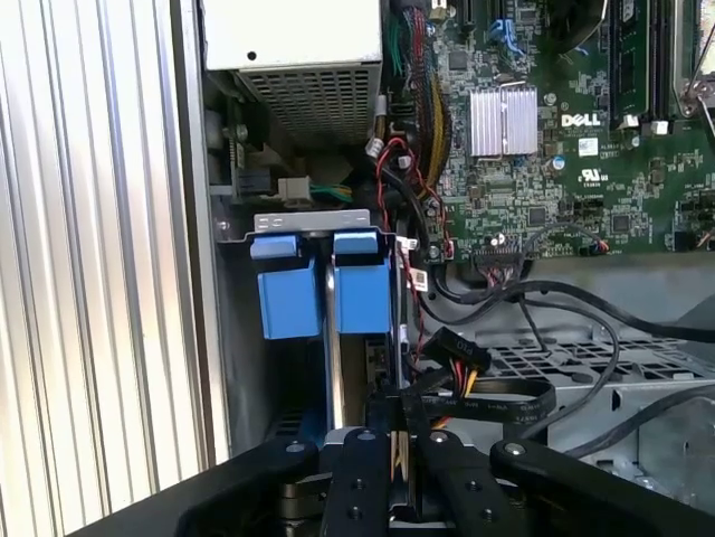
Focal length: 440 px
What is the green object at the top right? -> It is a computer circuit board.
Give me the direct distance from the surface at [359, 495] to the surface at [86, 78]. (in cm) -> About 35.3 centimeters
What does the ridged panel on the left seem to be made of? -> Metal
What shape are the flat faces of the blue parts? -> Rectangular
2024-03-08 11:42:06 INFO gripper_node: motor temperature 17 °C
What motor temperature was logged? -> The logged motor temperature was 17 °C.
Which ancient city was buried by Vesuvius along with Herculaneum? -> Pompeii
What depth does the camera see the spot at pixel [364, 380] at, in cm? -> About 18.1 centimeters
